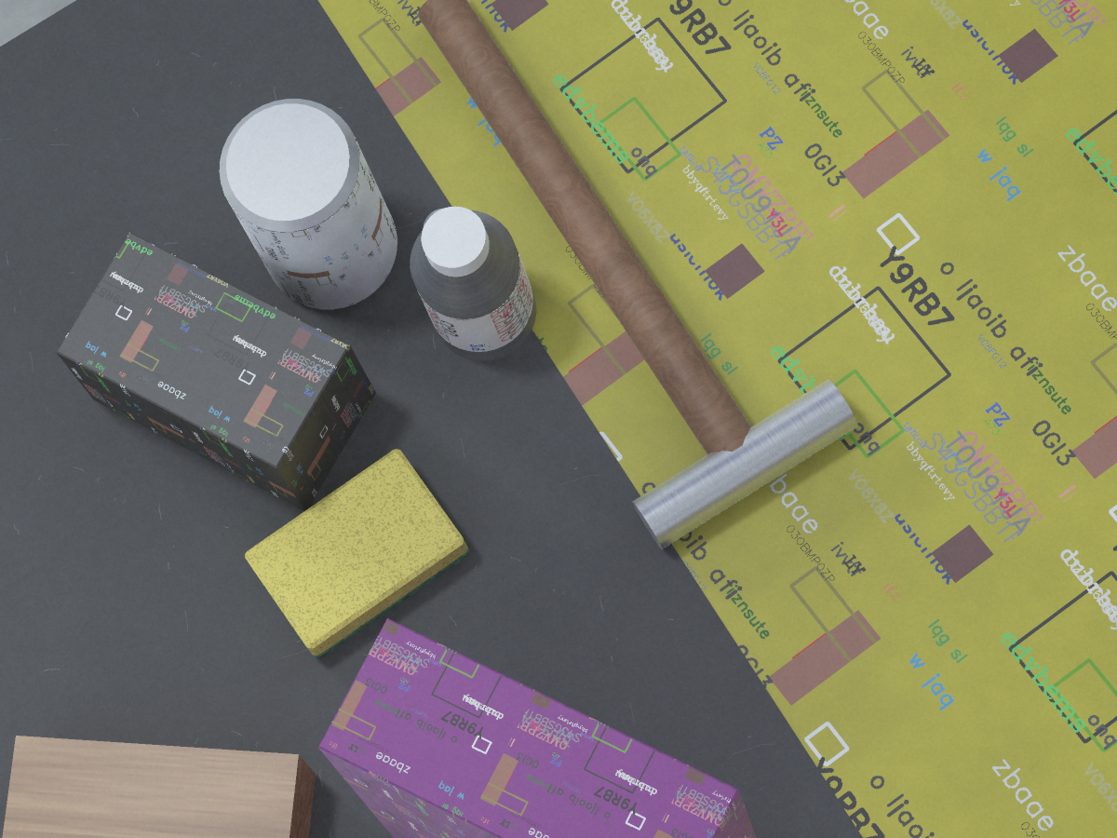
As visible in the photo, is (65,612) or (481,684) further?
(65,612)

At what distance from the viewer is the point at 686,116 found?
1.901 m

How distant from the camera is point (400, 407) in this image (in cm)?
187.4

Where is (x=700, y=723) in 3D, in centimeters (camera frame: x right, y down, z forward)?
(6.7, 14.3, 181.1)

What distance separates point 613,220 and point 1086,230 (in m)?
0.228

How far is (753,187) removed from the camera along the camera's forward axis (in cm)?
188.6

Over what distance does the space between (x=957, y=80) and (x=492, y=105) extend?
0.748ft

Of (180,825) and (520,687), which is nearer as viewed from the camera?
(520,687)

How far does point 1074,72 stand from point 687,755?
38.7 centimetres

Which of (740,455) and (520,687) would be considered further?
(740,455)

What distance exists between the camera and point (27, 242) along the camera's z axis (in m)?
1.922

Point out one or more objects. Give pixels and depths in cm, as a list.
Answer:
- sponge (357, 553): 182.9 cm
- bottle (473, 284): 179.3 cm

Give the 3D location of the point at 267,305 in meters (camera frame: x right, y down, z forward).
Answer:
(-0.137, -0.053, 1.814)

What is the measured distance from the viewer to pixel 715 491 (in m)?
1.817

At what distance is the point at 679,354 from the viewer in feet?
6.031

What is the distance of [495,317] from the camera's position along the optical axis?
1.823 metres

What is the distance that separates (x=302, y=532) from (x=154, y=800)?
148 millimetres

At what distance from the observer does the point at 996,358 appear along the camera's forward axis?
184.7 centimetres
